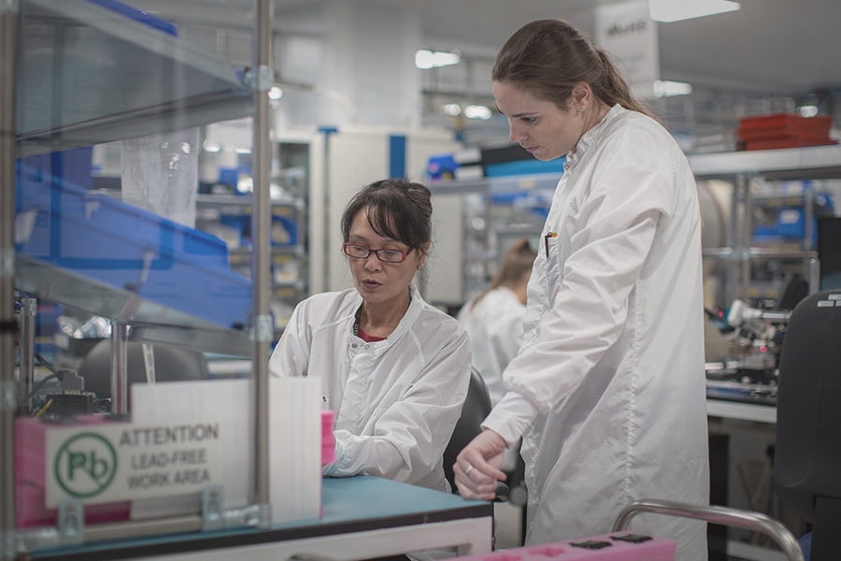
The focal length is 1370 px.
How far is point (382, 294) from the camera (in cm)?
267.0
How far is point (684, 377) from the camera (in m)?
2.349
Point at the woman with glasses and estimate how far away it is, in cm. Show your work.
Pixel: (384, 344)
Edge pixels: (376, 181), (392, 479)
Apparent size = sqrt((392 - 376)^2 + (479 - 181)^2) = 298 px
Real size ≈ 58.1 cm
Distance from the camera = focal length * real size / apparent size = 1370 * 58.1 / 298 = 267.1 cm
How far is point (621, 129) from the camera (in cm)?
237.6
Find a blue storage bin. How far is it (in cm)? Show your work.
Pixel: (127, 249)
Edge pixels: (19, 198), (250, 303)
Apparent size = sqrt((250 - 19)^2 + (303 - 198)^2) = 254 px
Real size ≈ 37.9 cm
Distance from the camera = focal length * real size / apparent size = 1370 * 37.9 / 254 = 204.4 cm
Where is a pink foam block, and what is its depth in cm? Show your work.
Pixel: (327, 438)
Edge pixels: (327, 409), (328, 463)
Apparent size = sqrt((328 - 327)^2 + (463 - 409)^2) = 54 px
Real size ≈ 8.0 cm
Distance from the camera = focal length * real size / apparent size = 1370 * 8.0 / 54 = 203.0 cm
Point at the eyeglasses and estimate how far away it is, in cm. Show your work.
Pixel: (378, 252)
Edge pixels: (342, 250), (410, 252)
Apparent size = sqrt((410 - 342)^2 + (252 - 250)^2) = 68 px
Real size ≈ 13.3 cm
Distance from the camera = focal length * real size / apparent size = 1370 * 13.3 / 68 = 268.0 cm
